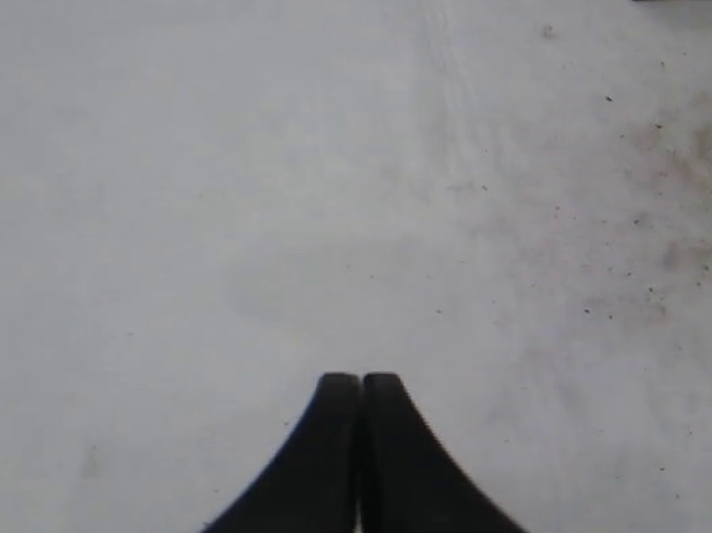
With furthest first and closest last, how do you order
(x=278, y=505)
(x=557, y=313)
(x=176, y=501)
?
(x=557, y=313) → (x=176, y=501) → (x=278, y=505)

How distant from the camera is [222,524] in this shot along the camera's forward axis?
0.237 ft

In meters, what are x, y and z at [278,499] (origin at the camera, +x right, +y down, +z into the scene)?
(-0.009, 0.026, 0.077)

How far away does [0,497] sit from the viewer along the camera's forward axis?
0.192 metres

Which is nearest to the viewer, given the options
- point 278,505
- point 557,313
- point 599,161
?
point 278,505

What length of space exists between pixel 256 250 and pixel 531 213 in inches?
4.20

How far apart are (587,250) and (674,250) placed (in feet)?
0.105

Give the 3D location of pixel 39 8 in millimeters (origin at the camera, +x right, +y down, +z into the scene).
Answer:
(-163, -133, 338)

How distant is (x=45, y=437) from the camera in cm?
20.3

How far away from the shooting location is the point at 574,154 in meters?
0.278

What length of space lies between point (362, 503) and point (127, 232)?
0.578 feet

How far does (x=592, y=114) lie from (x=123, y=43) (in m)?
0.223

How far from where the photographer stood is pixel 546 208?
260 millimetres

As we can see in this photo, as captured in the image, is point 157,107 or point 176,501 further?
point 157,107

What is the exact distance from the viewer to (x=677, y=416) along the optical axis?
0.210 meters

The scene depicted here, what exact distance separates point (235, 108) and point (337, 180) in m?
0.063

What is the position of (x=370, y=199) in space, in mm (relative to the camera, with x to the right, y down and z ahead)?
(6, -27, 262)

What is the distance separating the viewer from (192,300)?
233 mm

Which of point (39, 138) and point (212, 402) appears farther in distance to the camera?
point (39, 138)

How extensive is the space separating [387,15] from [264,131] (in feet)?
0.339

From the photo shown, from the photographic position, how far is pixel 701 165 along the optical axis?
0.275 metres

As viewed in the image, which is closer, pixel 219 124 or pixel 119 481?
pixel 119 481

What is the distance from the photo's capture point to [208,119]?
28.9 centimetres
